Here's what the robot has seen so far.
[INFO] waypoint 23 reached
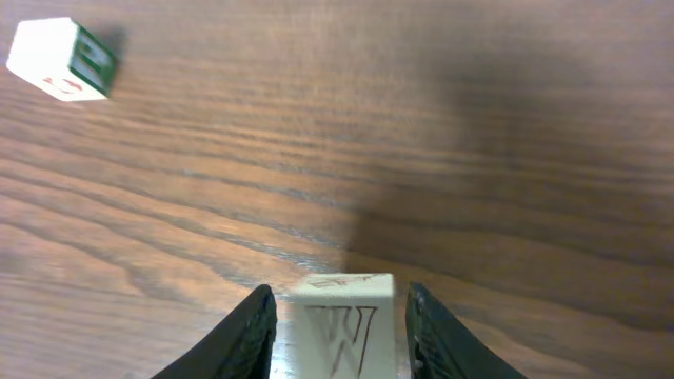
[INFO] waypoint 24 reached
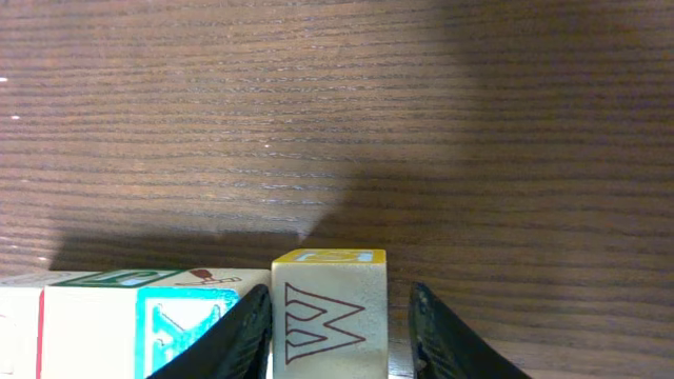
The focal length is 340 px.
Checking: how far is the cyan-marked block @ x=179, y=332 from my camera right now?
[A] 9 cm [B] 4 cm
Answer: [A]
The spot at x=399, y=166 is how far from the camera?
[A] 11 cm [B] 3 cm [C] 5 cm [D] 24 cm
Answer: [A]
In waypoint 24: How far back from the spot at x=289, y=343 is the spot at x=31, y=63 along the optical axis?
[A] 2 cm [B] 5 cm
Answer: [B]
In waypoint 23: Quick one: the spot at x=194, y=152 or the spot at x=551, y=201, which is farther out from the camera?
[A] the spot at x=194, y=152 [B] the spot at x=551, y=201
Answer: [A]
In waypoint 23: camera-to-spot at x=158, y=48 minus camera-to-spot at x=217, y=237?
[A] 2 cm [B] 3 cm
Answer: [B]
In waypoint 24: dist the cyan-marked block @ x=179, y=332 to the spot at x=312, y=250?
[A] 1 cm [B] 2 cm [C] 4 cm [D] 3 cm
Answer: [C]
